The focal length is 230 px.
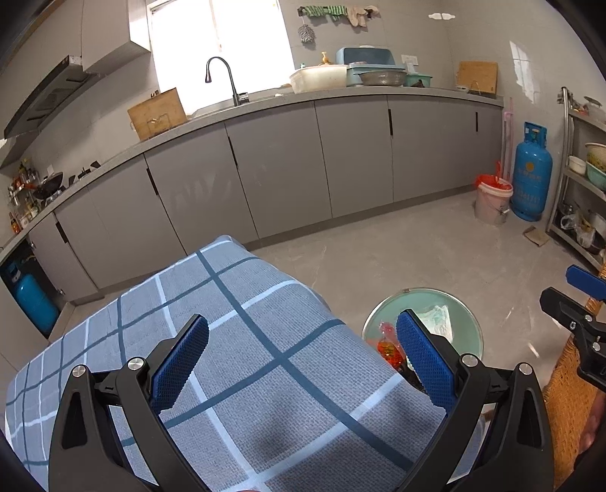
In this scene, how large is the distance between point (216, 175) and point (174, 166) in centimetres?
22.0

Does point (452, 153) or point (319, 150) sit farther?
point (452, 153)

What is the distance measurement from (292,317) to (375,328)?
0.176 meters

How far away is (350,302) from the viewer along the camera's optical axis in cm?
91.0

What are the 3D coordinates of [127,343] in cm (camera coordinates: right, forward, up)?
(-27.8, 27.8, -15.3)

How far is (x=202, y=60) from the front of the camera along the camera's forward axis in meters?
1.087

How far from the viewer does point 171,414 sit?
0.622 ft

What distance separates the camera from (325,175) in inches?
45.35

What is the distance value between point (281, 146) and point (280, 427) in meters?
1.067

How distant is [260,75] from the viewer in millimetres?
1243

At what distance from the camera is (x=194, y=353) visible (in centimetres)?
8.8

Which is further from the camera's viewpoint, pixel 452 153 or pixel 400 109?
pixel 452 153

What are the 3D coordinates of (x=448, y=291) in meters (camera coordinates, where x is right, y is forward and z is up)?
(0.622, 0.832, -0.179)

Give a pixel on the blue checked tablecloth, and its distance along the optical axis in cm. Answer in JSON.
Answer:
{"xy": [235, 341], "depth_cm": 27.2}

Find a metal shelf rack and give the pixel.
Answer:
(583, 182)

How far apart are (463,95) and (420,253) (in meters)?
1.123

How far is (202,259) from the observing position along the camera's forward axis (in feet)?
1.433

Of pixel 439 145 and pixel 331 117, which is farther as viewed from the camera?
pixel 439 145

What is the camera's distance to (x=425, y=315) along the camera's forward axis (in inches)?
13.97
